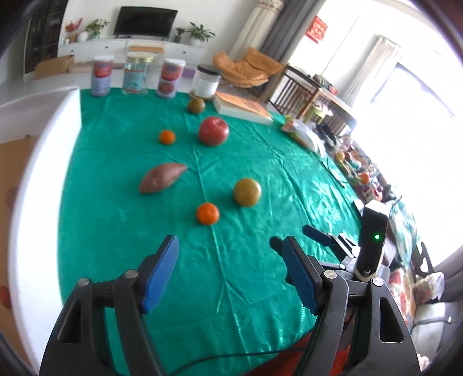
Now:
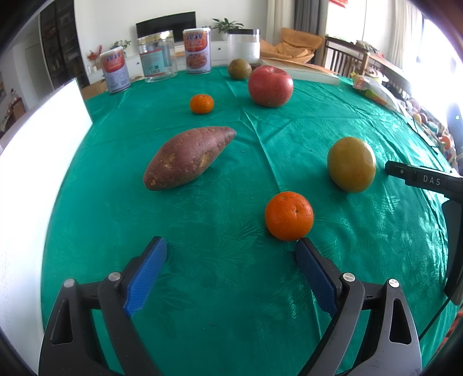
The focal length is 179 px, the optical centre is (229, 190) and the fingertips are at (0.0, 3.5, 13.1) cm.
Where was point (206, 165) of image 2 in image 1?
[171, 183]
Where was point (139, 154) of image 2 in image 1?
[127, 167]
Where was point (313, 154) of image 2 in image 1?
[227, 183]
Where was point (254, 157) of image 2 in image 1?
[194, 181]
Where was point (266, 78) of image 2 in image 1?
[211, 127]
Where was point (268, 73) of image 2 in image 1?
[213, 124]
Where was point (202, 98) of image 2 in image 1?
[168, 134]
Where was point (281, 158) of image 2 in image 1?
[209, 183]
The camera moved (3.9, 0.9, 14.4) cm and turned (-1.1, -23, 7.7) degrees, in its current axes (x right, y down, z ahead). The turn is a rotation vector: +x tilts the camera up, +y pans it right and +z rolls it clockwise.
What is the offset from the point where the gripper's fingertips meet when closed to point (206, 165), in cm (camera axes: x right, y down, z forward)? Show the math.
Same point in image 1: (171, 183)
Lens distortion: too large to triangulate
Depth: about 14.3 cm
Right of the camera = (x - centre x) * depth / focal length = (206 - 229) * 14.3 / 179 = -1.8 cm
Down from the camera = (y - centre y) * depth / focal length = (165 - 190) * 14.3 / 179 = -2.0 cm
From the fingertips = (right, down, depth) - fingertips = (-1.8, -2.0, 14.3) - (0.0, 3.5, 13.1) = (-1.8, -5.5, 1.2) cm
Between the fingers? no
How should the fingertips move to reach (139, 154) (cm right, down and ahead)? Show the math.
Same point in image 1: (127, 167)
Lens distortion: too large to triangulate
Depth: about 17.6 cm
Right of the camera: about -9.9 cm
Down from the camera: about -4.0 cm
From the fingertips = (right, down, depth) - fingertips = (-9.9, -4.0, 17.6) - (0.0, 3.5, 13.1) = (-9.9, -7.5, 4.5) cm
Between the fingers? no
